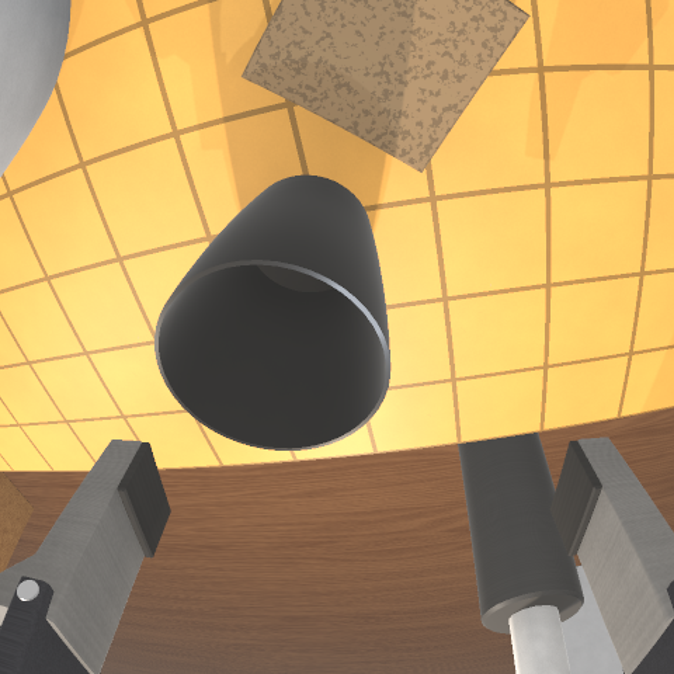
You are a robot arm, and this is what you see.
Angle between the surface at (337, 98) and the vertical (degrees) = 90
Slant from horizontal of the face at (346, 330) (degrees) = 85
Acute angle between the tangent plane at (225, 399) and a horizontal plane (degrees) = 88
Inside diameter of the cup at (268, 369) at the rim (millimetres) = 60
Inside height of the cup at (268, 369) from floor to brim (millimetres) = 81
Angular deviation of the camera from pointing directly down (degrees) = 36
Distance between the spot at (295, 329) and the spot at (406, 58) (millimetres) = 105
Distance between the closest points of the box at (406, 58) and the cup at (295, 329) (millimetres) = 21
